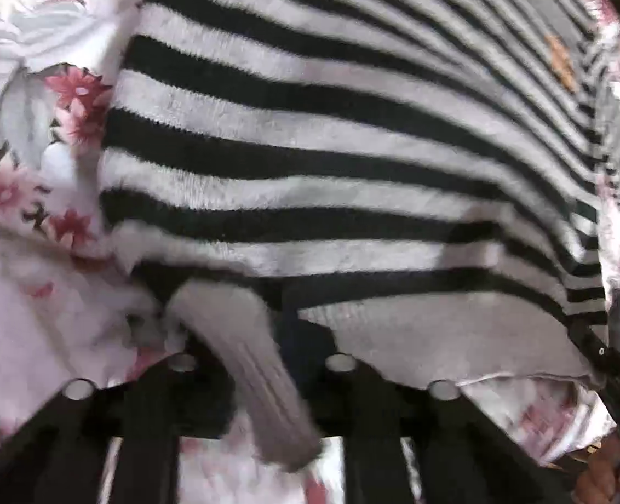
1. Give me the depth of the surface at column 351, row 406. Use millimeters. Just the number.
71
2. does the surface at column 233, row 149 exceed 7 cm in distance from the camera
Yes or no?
Yes
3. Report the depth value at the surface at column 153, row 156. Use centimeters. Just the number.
9.8
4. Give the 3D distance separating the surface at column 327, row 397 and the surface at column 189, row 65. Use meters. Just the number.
0.111
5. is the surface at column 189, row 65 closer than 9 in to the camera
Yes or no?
Yes
